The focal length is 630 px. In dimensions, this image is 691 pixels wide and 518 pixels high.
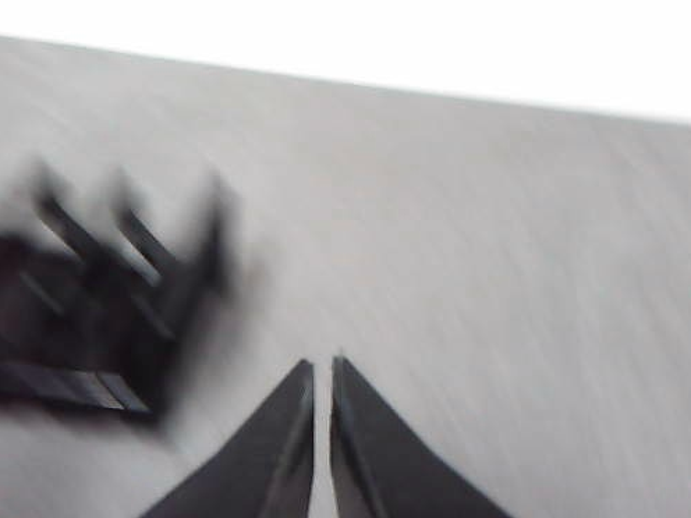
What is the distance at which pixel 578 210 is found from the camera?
20.15 inches

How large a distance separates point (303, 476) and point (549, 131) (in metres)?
0.605

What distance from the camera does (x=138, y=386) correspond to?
0.912 feet

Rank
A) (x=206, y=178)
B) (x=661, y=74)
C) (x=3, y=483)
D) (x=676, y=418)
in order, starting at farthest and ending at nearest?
(x=661, y=74)
(x=206, y=178)
(x=676, y=418)
(x=3, y=483)

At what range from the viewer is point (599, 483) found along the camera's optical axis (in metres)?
0.305

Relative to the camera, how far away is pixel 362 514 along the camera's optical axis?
8.6 centimetres

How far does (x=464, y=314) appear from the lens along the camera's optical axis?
392 millimetres

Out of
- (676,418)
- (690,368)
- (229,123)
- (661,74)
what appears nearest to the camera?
(676,418)

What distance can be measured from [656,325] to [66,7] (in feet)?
2.160

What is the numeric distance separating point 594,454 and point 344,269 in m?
0.178

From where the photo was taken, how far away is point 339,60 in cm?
68.8

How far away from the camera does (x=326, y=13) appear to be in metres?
0.659

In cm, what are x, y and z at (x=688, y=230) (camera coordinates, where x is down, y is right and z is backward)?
(-2.3, 26.9, -50.7)

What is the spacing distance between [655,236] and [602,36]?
250 millimetres

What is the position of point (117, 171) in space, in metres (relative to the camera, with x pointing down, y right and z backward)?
(-0.067, -0.176, -0.476)

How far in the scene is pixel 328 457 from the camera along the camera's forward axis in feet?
0.963

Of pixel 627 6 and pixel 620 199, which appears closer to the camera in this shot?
pixel 620 199

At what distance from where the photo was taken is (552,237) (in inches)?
18.66

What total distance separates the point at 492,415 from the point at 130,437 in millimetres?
179

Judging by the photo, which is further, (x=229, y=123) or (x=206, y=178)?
(x=229, y=123)

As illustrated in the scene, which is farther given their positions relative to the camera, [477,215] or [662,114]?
[662,114]

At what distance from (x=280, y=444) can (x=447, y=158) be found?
49.7 cm

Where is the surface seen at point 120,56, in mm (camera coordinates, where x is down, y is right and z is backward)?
(-223, -247, -674)
